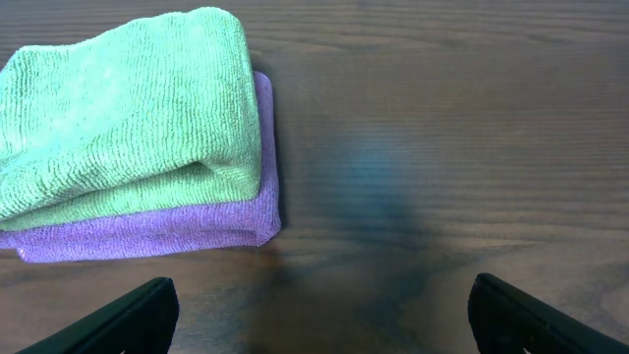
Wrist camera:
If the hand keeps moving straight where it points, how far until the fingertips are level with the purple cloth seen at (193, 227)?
Approximately 6.9 centimeters

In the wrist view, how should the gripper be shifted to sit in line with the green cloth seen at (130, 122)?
7.9 centimeters left; 3.4 centimeters up

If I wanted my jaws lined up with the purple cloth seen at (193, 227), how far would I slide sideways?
6.5 centimeters left

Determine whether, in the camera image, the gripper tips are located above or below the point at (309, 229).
Below

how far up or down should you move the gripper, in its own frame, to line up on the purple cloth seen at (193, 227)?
2.5 centimeters down

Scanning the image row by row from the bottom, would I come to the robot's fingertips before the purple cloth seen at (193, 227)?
Yes

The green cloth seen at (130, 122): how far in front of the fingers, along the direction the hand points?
Approximately 6.1 centimeters

